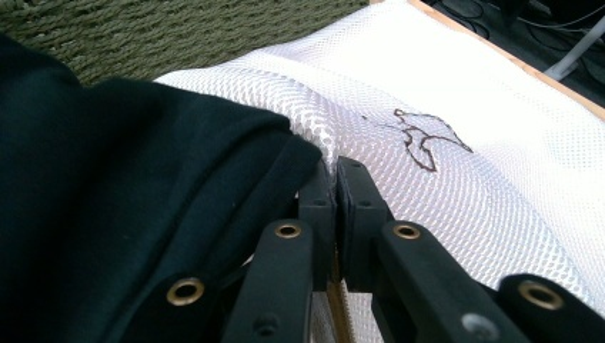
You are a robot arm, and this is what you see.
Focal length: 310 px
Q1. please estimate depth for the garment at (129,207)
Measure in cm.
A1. I'd estimate 8.6 centimetres.

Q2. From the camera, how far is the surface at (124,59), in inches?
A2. The depth is 9.1 inches.

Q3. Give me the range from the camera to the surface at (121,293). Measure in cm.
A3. Maybe 7.5 centimetres.

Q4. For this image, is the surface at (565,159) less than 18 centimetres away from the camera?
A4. no

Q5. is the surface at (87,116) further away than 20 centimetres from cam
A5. no

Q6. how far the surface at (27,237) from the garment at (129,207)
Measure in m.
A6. Estimated: 0.022 metres.

